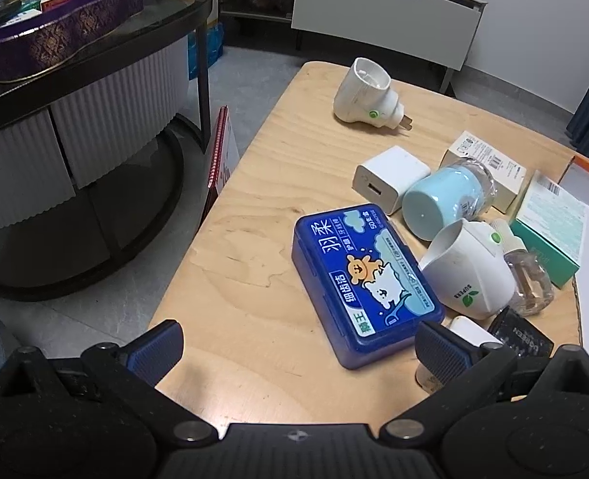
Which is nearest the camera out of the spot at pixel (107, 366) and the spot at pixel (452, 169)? spot at pixel (107, 366)
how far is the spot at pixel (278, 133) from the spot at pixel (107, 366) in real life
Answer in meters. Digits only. 0.255
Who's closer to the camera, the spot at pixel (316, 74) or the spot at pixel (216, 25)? spot at pixel (316, 74)
